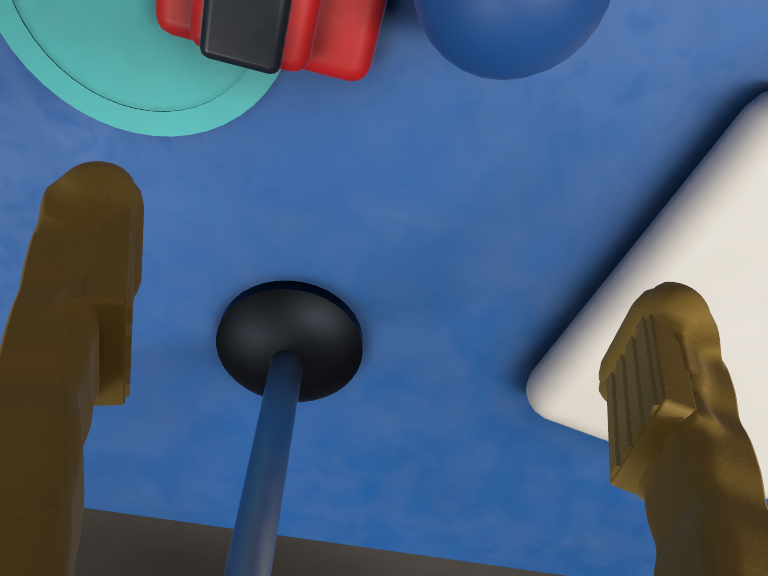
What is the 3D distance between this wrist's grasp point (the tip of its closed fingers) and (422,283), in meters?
0.37

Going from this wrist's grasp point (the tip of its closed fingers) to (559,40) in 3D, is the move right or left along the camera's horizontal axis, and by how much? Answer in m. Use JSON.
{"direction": "right", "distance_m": 0.071}

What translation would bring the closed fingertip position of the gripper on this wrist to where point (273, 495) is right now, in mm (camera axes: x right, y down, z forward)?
(-70, 129, 256)

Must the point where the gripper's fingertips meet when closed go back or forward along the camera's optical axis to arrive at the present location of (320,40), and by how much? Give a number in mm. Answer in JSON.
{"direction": "forward", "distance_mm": 235}

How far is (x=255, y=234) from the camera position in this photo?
475 mm

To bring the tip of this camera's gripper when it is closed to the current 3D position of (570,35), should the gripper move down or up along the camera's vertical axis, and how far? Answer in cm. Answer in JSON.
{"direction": "up", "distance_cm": 10.4}

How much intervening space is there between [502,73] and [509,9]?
0.03 metres

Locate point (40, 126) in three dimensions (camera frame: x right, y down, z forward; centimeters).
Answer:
(-23.1, -10.9, 42.8)

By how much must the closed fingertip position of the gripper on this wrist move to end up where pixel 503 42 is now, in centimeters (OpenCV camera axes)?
(4.8, -10.0, 12.6)

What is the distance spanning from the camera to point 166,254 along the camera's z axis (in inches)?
19.09

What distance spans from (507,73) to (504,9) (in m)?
0.03

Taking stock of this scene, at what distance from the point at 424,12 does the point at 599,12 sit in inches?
2.88

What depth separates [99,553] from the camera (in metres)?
2.01

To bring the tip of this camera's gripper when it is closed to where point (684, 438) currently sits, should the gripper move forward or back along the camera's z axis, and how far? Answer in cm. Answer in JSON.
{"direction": "back", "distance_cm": 3.3}

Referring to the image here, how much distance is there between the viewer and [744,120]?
0.40 meters

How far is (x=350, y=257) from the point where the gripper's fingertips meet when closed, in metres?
0.35

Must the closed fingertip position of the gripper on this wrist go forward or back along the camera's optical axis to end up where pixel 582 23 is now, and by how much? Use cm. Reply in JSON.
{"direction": "forward", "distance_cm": 12.7}

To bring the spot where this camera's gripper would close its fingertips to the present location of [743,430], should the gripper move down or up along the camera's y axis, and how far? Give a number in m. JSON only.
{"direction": "down", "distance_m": 0.025}

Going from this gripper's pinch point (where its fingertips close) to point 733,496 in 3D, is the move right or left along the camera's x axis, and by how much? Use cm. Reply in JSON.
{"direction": "right", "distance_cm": 4.9}

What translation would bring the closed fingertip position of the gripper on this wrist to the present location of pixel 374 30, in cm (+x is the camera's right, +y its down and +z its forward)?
(-0.7, -14.9, 23.6)
